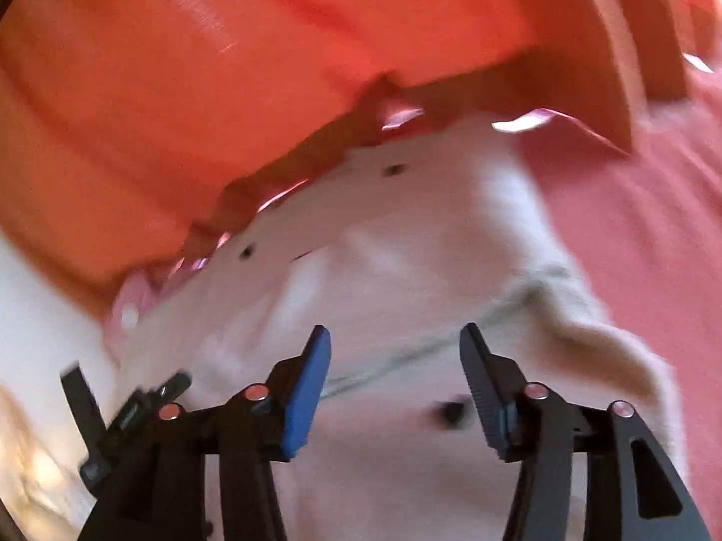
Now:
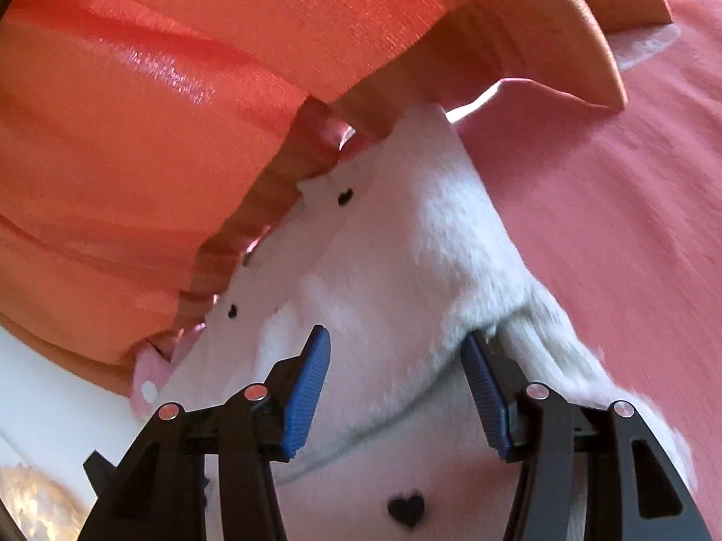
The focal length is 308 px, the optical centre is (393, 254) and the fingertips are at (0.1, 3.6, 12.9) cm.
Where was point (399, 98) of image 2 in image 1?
[464, 102]
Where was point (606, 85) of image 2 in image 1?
[632, 137]
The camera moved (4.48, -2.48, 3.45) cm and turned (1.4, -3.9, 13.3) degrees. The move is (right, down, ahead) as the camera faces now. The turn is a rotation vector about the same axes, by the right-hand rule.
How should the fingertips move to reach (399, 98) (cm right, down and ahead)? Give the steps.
In image 1: (464, 102)
Lens distortion: noticeable, but triangulation still works here
Corrected for the turn = (464, 102) rotated by (-1.4, 3.9, -13.3) degrees = (449, 95)
Parallax in x = 449 − 399 = 50 px
Pixels from centre = 449 − 393 = 56 px
Depth = (focal length × move right − pixels from centre × move ahead) ÷ parallax = (308 × 4.48 − 56 × 3.45) ÷ 50 = (1379.84 − 193.2) ÷ 50 = 1186.64 ÷ 50 = 23.7 cm
Right of the camera ≈ 0.5 cm
Down from the camera ≈ -13.2 cm
Offset = (right, down, depth) − fingertips = (0.5, -13.2, 23.7) − (0.1, 3.6, 12.9) = (0.4, -16.8, 10.8) cm
Between the fingers? no
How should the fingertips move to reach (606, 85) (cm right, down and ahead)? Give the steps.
In image 1: (632, 137)
Lens distortion: too large to triangulate
Estimated depth ≈ 13.7 cm
Right of the camera ≈ 13.5 cm
Down from the camera ≈ -10.7 cm
Offset = (right, down, depth) − fingertips = (13.5, -10.7, 13.7) − (0.1, 3.6, 12.9) = (13.4, -14.3, 0.8) cm
Between the fingers? no
